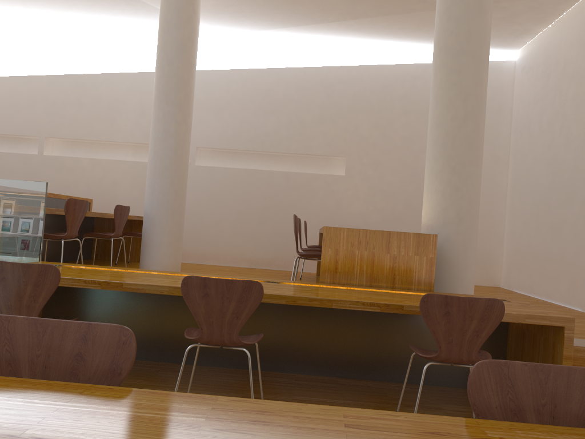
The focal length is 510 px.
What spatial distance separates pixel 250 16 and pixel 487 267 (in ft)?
15.0

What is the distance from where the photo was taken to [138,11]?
21.8ft

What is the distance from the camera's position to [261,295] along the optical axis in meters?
2.35

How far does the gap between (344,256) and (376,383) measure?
2.74ft

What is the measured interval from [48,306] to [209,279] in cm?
168

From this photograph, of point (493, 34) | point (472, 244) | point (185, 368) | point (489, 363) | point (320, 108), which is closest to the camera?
point (489, 363)

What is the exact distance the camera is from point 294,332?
3.34 metres

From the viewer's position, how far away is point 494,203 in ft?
22.8

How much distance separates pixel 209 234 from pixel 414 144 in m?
3.12

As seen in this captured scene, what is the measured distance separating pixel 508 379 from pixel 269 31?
21.4 feet

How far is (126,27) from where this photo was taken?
7.13m

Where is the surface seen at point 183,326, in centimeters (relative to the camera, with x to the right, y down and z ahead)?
(-72, 71, 337)

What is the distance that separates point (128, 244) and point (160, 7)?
296 centimetres

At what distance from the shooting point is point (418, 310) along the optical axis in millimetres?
2592

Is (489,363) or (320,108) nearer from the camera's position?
(489,363)

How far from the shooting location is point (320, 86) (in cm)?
710

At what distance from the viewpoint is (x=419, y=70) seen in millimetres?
7042

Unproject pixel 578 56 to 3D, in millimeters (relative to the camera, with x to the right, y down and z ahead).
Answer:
(2961, -1683, 5246)

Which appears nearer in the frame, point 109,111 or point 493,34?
point 493,34

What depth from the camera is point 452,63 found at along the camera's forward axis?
3842 millimetres

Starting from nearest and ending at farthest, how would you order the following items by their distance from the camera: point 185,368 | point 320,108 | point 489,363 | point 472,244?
point 489,363, point 185,368, point 472,244, point 320,108

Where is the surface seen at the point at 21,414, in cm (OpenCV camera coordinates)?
(-45, 32, 84)
